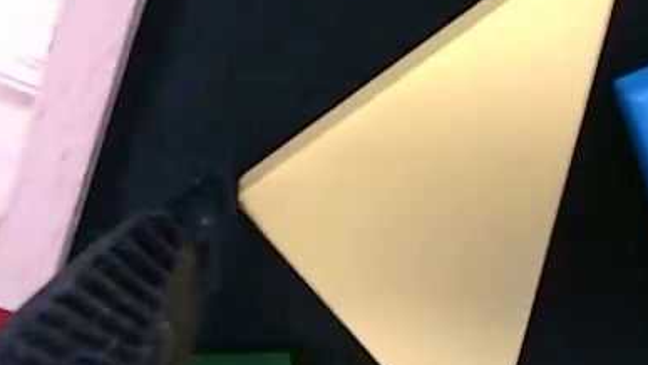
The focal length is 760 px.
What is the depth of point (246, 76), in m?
0.118
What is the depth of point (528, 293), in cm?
12.8
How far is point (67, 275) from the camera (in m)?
0.100
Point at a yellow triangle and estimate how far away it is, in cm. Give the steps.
Location: (424, 191)
Endpoints: (308, 126), (562, 195)
Apparent span = sqrt((562 - 308)^2 + (195 - 126)^2) = 263 px
Real span ≈ 4.1 cm
Depth = focal length * real span / apparent span = 760 * 4.1 / 263 = 11.8 cm
